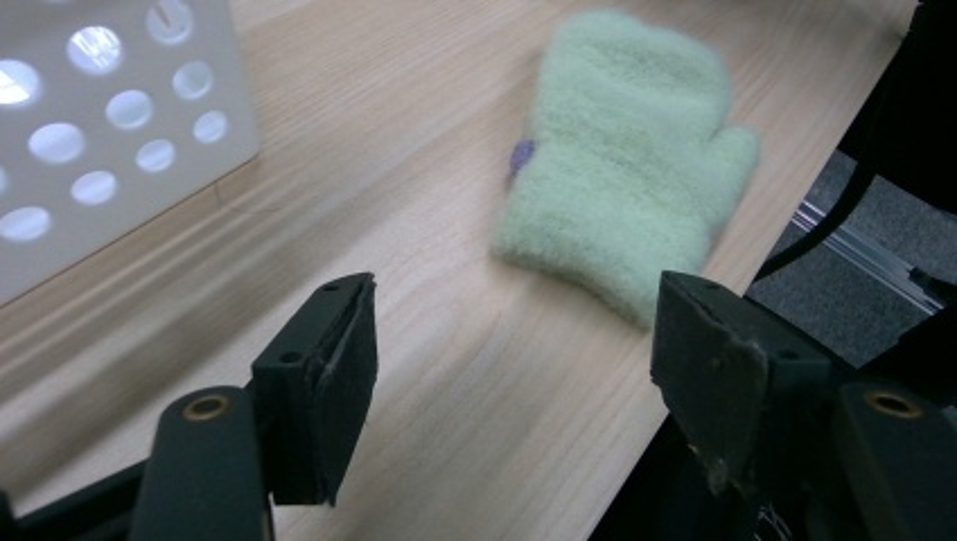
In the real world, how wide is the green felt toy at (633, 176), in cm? 7.0
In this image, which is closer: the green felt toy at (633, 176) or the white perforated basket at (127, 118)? white perforated basket
